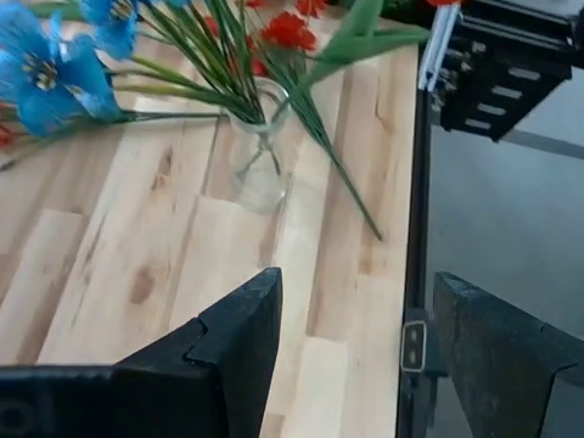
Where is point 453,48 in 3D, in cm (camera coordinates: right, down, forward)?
(23.7, -25.1, 55.8)

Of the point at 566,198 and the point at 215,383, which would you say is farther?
the point at 566,198

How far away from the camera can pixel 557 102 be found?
5.368ft

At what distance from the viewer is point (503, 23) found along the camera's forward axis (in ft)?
1.698

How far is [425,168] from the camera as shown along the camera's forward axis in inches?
17.60

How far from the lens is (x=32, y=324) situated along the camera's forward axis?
0.354 metres

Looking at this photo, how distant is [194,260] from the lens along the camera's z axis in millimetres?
386

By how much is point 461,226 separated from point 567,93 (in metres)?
0.920

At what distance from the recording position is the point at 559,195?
4.784ft

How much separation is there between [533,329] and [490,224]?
1.482 metres

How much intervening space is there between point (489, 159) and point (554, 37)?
1.048 m

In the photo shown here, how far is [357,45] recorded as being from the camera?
200mm

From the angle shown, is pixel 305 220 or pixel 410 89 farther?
pixel 410 89

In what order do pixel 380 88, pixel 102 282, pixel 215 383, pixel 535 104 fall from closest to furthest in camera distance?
pixel 215 383 < pixel 102 282 < pixel 380 88 < pixel 535 104

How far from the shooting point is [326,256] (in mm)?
399

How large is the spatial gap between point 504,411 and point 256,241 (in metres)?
0.337

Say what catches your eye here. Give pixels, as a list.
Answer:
- clear glass vase (259, 167)

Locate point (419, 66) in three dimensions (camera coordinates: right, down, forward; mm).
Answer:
(166, -199, 501)
